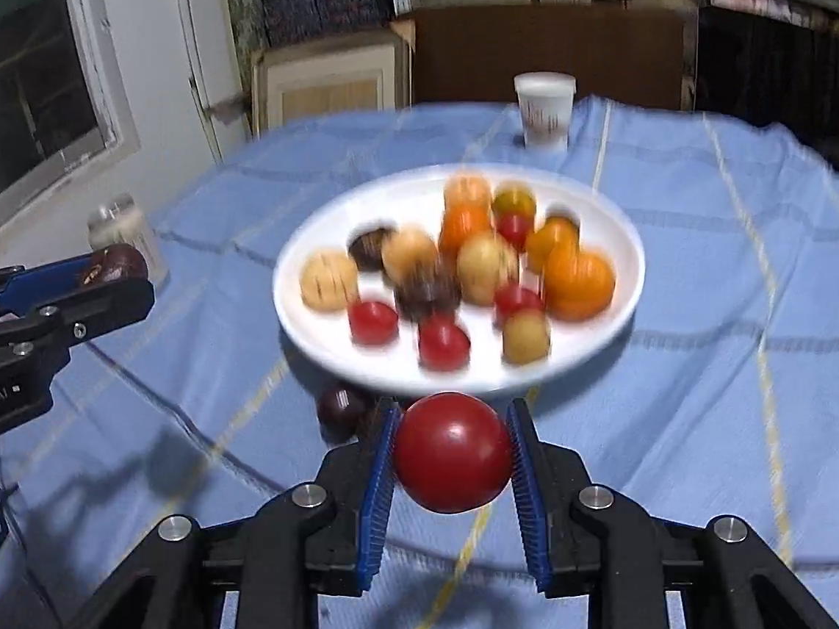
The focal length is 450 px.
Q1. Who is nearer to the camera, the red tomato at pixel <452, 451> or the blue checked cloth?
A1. Should be the red tomato.

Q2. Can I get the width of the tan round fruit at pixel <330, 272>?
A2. I'd put it at 40 mm.

